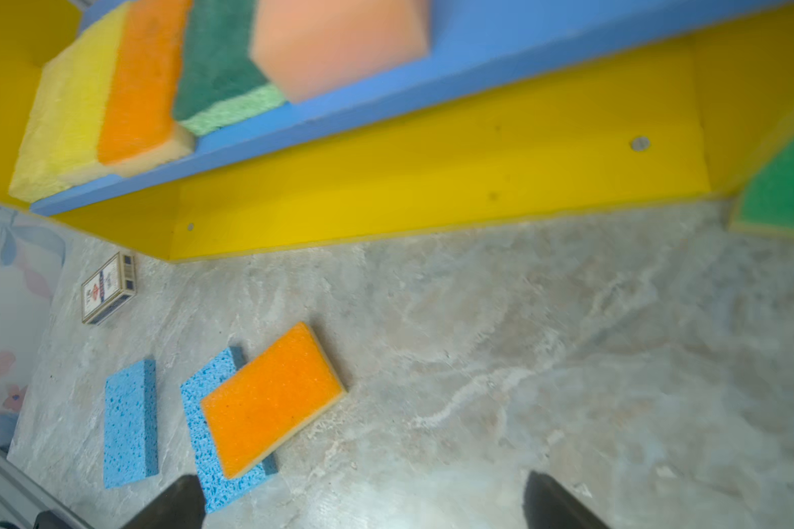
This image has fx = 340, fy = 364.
(1) Gripper's trailing side when heading for the orange sponge at (279,393), camera view: left or right?
Solution: right
(2) Which side border of the image, left or right, has less space between it and the light blue sponge at (131,386)?
Solution: left
(3) Rebuilding this photo as paper cutout layers, should the green sponge at (225,92) be placed behind the light blue sponge at (131,386)?
Solution: no
(4) Assuming they are the same real size, which would fill less of this camera's frame, the green sponge at (225,92) or the light blue sponge at (131,386)?
Solution: the light blue sponge
(5) Setting something down next to the light blue sponge at (131,386) but not between the orange sponge at (279,393) and the light blue sponge at (131,386), which side of the light blue sponge at (131,386) should it go, right or left?
Solution: left
